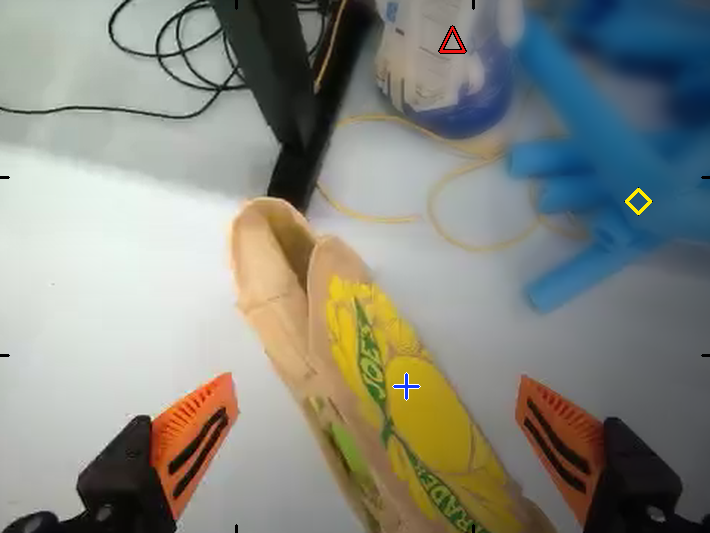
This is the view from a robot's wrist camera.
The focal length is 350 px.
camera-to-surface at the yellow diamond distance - 42.7 centimeters
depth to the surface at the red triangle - 50.4 centimeters
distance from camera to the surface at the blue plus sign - 43.9 centimeters
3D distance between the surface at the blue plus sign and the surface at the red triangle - 46.6 centimeters
